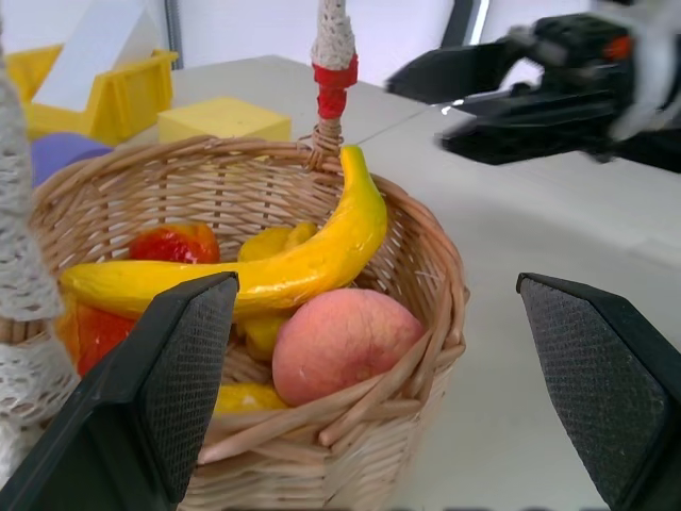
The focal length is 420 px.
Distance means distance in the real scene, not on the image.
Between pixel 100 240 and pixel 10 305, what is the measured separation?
156 millimetres

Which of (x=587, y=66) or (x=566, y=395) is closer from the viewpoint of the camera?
(x=566, y=395)

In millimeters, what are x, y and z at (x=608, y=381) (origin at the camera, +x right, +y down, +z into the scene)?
(45, 21, 70)

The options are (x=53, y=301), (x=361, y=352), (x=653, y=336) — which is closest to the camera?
(x=653, y=336)

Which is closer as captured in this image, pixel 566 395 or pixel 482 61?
pixel 566 395

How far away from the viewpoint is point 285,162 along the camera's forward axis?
253 millimetres

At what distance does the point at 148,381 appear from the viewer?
6.0 cm

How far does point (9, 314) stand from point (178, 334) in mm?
46

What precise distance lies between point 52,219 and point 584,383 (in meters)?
0.220

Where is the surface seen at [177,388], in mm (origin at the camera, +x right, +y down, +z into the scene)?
(-27, 22, 69)

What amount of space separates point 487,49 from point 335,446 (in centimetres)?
22.0

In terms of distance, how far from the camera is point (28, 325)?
0.297 ft

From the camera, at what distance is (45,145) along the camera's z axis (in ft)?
1.137

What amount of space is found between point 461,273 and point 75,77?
47.4cm

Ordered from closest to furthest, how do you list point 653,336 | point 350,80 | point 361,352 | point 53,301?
1. point 653,336
2. point 53,301
3. point 361,352
4. point 350,80

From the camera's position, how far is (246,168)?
0.256 metres

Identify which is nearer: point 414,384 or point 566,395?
point 566,395

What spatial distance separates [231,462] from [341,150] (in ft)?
0.591

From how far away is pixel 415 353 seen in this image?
134 millimetres

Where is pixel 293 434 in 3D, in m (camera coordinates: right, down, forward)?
(-0.013, 0.047, 0.110)

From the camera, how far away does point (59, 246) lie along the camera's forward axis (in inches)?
7.95

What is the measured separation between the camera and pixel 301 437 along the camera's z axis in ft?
0.365

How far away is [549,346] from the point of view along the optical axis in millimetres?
91
